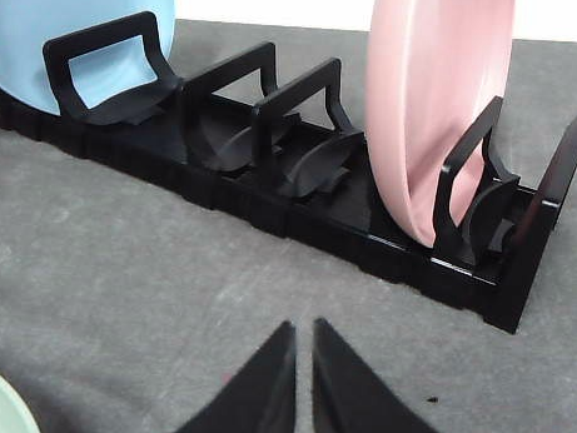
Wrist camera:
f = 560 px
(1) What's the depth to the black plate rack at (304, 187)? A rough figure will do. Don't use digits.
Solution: Fourteen inches.
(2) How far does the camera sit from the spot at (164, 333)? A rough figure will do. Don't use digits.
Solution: Eleven inches.
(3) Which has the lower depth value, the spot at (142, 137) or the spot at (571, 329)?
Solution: The spot at (571, 329).
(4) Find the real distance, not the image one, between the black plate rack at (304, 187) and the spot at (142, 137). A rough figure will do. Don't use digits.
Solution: Five inches.
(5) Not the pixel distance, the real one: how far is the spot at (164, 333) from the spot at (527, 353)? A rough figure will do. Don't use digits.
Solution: Seven inches.
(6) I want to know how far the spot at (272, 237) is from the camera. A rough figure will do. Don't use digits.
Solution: Thirteen inches.
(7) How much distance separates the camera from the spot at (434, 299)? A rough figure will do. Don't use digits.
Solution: Twelve inches.
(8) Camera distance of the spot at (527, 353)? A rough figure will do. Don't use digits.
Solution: Eleven inches.
